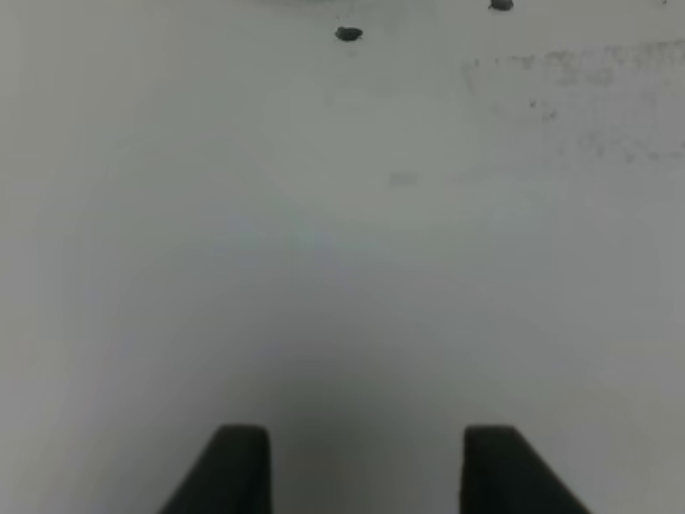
The point at (66, 14) or the point at (626, 428): which one is nearer the camera?
The point at (626, 428)
The point at (524, 21) or the point at (558, 392): which one is nearer the camera?
The point at (558, 392)
What is the distance between the camera and the point at (277, 153)? Round it. Don't use digits.
Forty centimetres
What is the Euclidean distance between the point at (592, 189) and the point at (66, 14)? Round it. Don't use digits.
Twenty-three centimetres
The point at (582, 89) — depth? Round it. Don't use digits.
Forty-two centimetres
What's the depth to the point at (592, 189)? Round it. Don't use digits.
Thirty-nine centimetres
